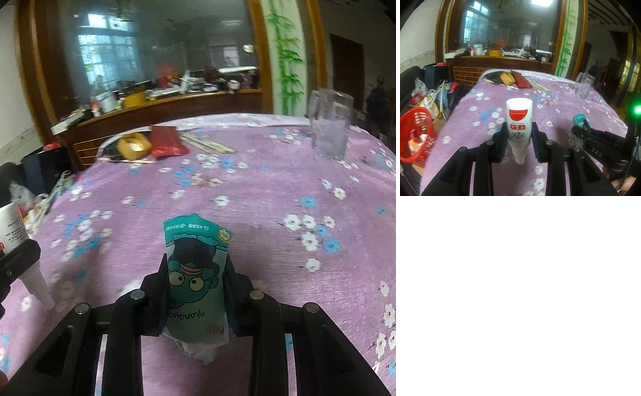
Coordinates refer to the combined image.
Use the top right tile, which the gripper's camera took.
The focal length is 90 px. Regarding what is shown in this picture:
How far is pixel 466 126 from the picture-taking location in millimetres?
223

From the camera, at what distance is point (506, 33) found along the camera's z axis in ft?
2.525

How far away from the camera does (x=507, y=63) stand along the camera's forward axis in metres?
0.771

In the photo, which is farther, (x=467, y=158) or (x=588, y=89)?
(x=588, y=89)

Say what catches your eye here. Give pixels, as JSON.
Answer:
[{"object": "red plastic basket", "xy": [415, 132]}]

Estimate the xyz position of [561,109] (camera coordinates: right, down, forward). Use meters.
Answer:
(0.174, 0.036, 0.356)

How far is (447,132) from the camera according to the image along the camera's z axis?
18.5cm

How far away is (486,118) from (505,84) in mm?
221

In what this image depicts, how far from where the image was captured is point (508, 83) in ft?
1.461

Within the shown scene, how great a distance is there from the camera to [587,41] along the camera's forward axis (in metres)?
2.879

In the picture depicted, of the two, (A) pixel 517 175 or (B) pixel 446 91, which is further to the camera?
(B) pixel 446 91

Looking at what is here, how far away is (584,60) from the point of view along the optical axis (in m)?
3.396

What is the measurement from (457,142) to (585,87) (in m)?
0.646

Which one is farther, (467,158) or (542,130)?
(542,130)

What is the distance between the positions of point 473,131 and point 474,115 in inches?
2.49

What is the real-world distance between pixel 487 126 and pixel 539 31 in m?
0.984

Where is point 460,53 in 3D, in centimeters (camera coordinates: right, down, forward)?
(-63.2, -50.8, 74.3)

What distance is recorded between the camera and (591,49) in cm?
306.5
